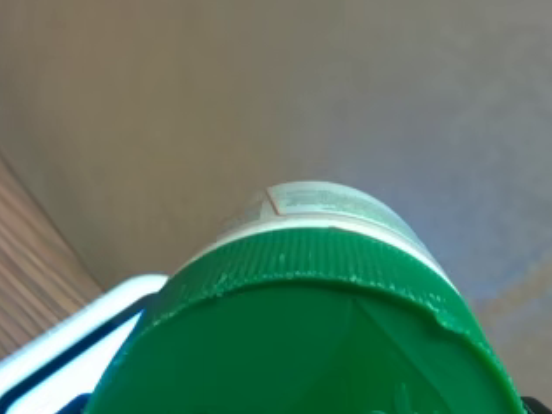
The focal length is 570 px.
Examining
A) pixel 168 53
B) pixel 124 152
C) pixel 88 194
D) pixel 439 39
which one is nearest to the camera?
pixel 439 39

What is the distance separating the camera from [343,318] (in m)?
0.07

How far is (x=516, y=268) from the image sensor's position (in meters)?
0.22

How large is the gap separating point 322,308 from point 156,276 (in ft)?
0.55

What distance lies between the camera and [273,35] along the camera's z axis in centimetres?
24.9

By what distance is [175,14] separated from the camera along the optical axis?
0.27 meters

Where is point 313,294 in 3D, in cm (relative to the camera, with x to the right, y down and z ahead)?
(0.5, 1.1, 6.9)

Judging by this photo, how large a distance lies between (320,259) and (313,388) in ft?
0.05

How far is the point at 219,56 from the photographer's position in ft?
0.87

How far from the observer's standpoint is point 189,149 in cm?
28.6

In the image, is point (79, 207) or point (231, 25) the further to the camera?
point (79, 207)

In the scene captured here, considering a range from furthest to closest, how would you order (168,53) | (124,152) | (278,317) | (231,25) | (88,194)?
(88,194) → (124,152) → (168,53) → (231,25) → (278,317)

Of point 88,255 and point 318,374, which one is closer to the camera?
point 318,374

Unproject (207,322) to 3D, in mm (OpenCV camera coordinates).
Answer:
(-8, 14, 70)

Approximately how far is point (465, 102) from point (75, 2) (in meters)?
0.21

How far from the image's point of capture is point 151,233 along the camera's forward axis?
31.4 centimetres

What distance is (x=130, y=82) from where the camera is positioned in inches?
11.64

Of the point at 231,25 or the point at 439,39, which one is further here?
the point at 231,25

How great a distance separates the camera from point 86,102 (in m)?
0.32

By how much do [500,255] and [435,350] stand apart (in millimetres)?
166

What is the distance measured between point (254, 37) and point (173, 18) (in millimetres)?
45

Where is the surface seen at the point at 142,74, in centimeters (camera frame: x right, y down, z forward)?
(-6.6, -6.6, 29.0)

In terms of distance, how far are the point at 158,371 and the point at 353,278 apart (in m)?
0.03
